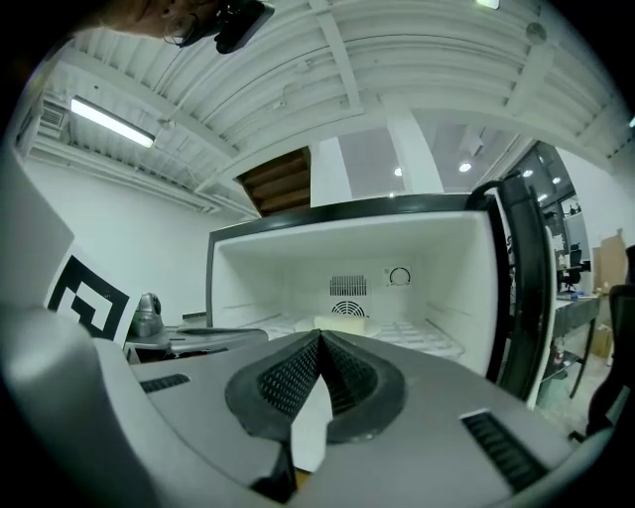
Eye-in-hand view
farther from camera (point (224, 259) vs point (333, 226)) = point (224, 259)
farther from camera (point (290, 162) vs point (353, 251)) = point (290, 162)
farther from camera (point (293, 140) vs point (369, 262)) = point (293, 140)
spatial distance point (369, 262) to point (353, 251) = 8 cm
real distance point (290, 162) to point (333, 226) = 321 cm
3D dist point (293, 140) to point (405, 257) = 276 cm
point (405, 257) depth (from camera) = 35 cm
